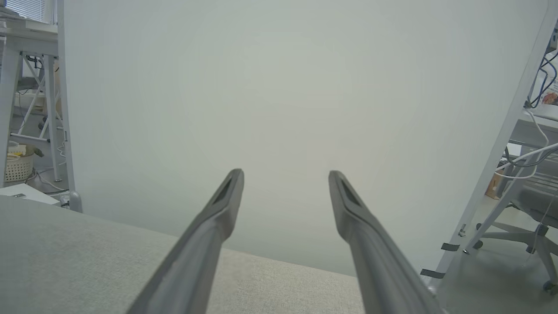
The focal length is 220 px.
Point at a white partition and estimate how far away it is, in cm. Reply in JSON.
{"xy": [284, 87], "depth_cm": 52.7}
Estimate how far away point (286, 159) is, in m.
0.570
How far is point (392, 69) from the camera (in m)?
0.476
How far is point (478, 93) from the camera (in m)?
0.454
